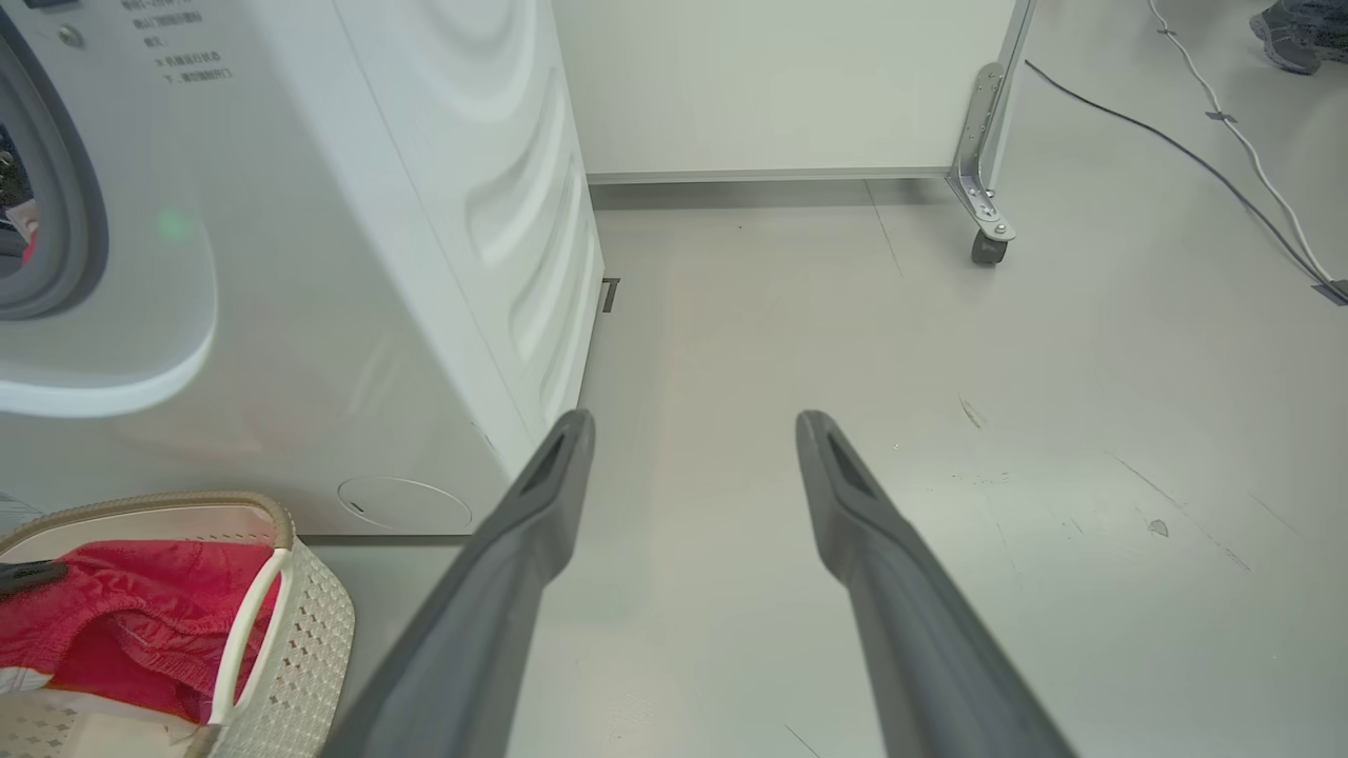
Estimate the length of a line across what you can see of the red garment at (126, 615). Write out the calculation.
True span ≈ 11.3 cm
Edges: (107, 696), (144, 541)
Apparent span = √((144 - 107)² + (696 - 541)²) = 159 px
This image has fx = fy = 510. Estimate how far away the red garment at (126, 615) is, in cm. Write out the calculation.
Depth = focal length · true span / apparent span = 510 · 11.3 / 159 = 36.2 cm
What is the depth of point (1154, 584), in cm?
43.9
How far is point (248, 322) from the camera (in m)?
0.28
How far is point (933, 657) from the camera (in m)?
0.06
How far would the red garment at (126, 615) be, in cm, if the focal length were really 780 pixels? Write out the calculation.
Depth = focal length · true span / apparent span = 780 · 11.3 / 159 = 55.4 cm
